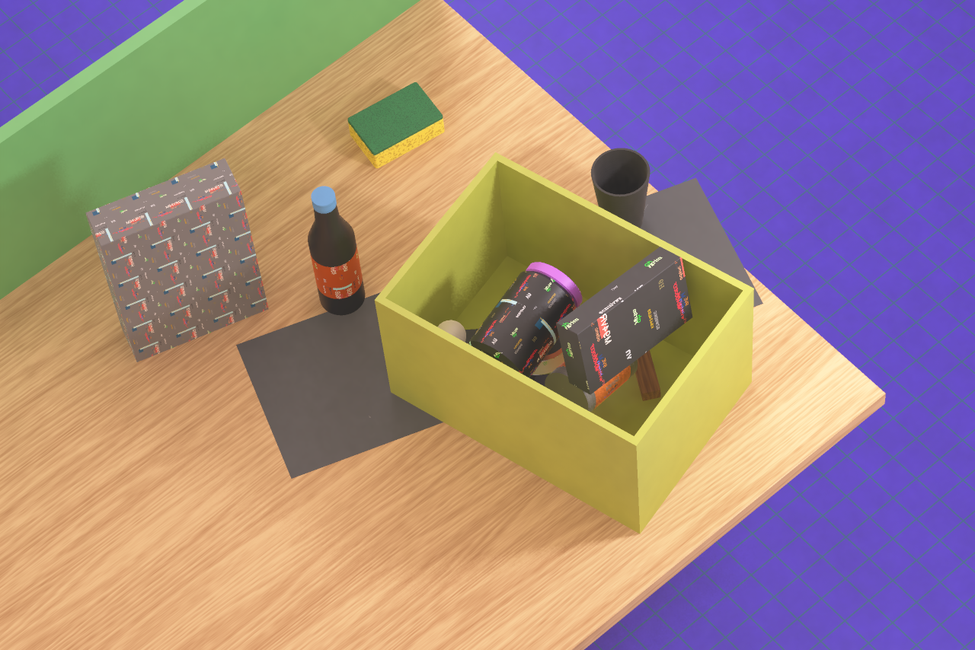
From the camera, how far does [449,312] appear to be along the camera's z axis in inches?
150.81

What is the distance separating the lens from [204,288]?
12.448ft

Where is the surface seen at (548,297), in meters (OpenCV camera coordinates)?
(0.074, -0.034, 3.643)

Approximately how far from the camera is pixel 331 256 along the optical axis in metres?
3.762

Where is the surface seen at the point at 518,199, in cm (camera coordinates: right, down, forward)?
(3.9, -15.9, 377.0)

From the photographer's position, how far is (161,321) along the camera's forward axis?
381.1cm

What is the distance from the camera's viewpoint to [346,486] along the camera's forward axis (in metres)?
3.745

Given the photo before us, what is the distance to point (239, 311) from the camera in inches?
152.29

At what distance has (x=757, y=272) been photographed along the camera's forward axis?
15.123ft

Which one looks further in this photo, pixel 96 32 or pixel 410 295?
pixel 96 32

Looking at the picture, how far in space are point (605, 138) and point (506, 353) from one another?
3.969 ft

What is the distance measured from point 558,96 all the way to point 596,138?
0.817m

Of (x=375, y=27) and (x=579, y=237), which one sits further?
(x=375, y=27)

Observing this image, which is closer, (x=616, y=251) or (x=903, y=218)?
(x=616, y=251)

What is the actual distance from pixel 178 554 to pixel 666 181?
1308 millimetres

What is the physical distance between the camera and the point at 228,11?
3855 mm

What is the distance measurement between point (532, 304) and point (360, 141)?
479 mm
